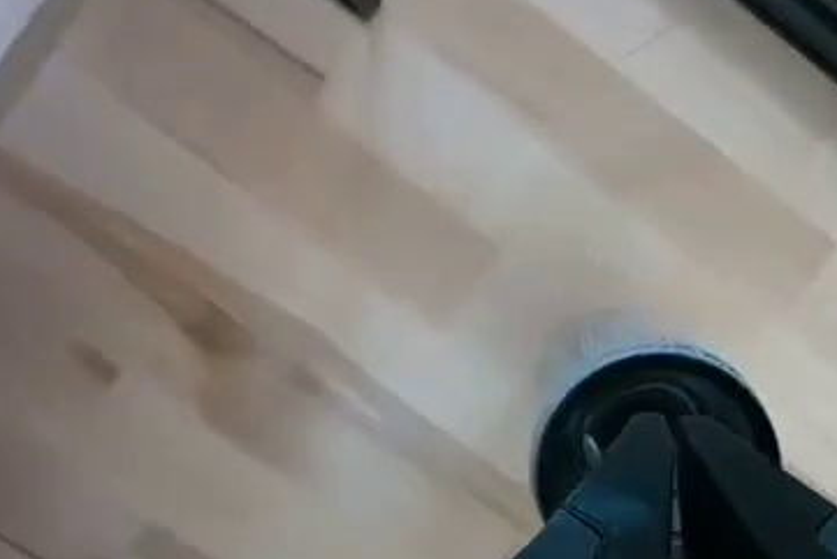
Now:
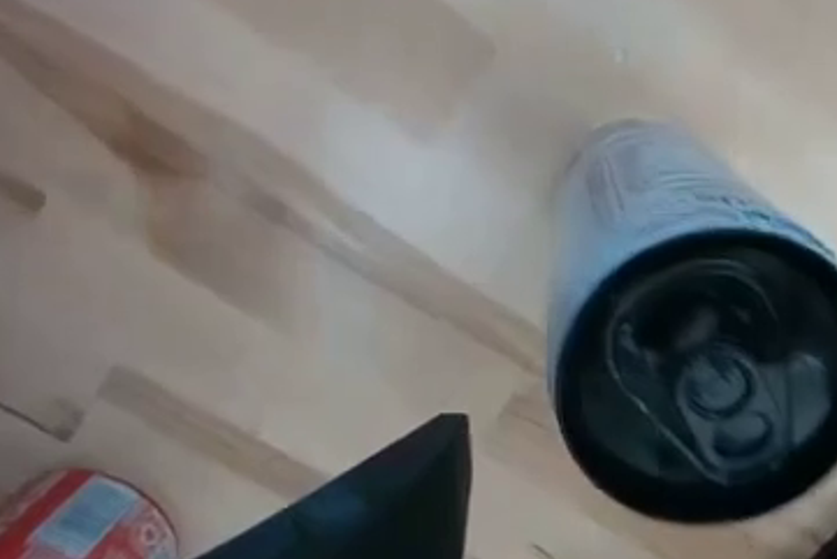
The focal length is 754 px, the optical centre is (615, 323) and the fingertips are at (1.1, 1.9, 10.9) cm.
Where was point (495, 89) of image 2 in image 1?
[497, 286]
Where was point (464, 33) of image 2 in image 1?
[476, 243]
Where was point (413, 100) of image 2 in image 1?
[432, 295]
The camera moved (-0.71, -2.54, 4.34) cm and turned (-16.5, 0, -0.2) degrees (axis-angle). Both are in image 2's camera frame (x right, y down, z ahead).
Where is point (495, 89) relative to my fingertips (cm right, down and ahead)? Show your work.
In image 1: (497, 286)
Lens distortion: small
Without the rotation = (497, 286) rotated by (16.5, 0, 0.2) degrees = (491, 58)
Disparity in y = 58 − 89 = -31 px
Pixels from centre = 58 − 323 = -265 px
Depth = (focal length × move down − pixels from centre × move ahead) ÷ disparity = (754 × (-2.54) − (-265) × 4.34) ÷ (-31) = (-1915.16 − (-1150.1)) ÷ (-31) = -765.06 ÷ (-31) = 24.7 cm
Right of the camera = (x − centre x) × depth ÷ focal length = (495 − 615) × 24.7 ÷ 754 = -3.9 cm
Down from the camera = (y − centre y) × depth ÷ focal length = (89 − 323) × 24.7 ÷ 754 = -7.7 cm
From the fingertips = (right, down, depth) − fingertips = (-3.9, -7.7, 24.7) − (1.1, 1.9, 10.9) = (-5.0, -9.6, 13.8) cm
Between the fingers? no
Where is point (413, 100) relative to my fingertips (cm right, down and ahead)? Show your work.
In image 1: (432, 295)
Lens distortion: small
Without the rotation = (432, 295) rotated by (16.5, 0, 0.2) degrees = (422, 68)
Disparity in y = 68 − 100 = -32 px
Pixels from centre = 68 − 323 = -255 px
Depth = (focal length × move down − pixels from centre × move ahead) ÷ disparity = (754 × (-2.54) − (-255) × 4.34) ÷ (-32) = (-1915.16 − (-1106.7)) ÷ (-32) = -808.46 ÷ (-32) = 25.3 cm
Right of the camera = (x − centre x) × depth ÷ focal length = (413 − 615) × 25.3 ÷ 754 = -6.8 cm
Down from the camera = (y − centre y) × depth ÷ focal length = (100 − 323) × 25.3 ÷ 754 = -7.5 cm
From the fingertips = (right, down, depth) − fingertips = (-6.8, -7.5, 25.3) − (1.1, 1.9, 10.9) = (-7.9, -9.4, 14.4) cm
Between the fingers? no
